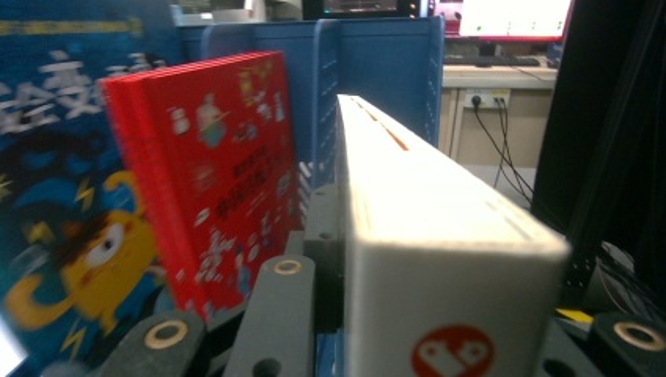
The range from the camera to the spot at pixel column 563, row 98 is 44.2 in.
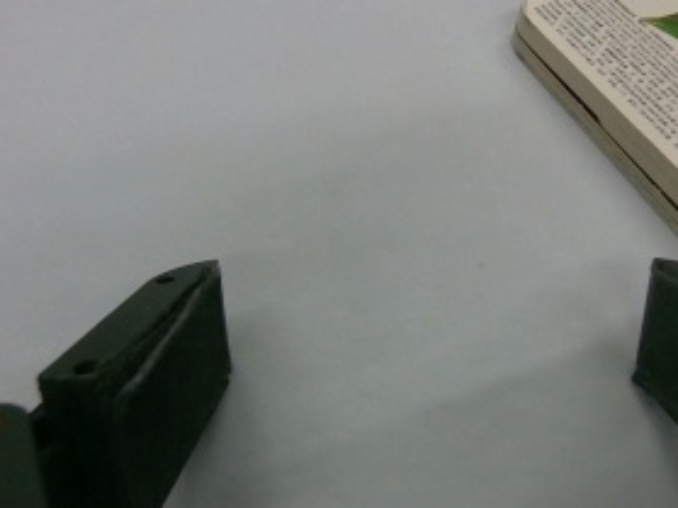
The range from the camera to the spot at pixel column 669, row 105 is 4.5 in.
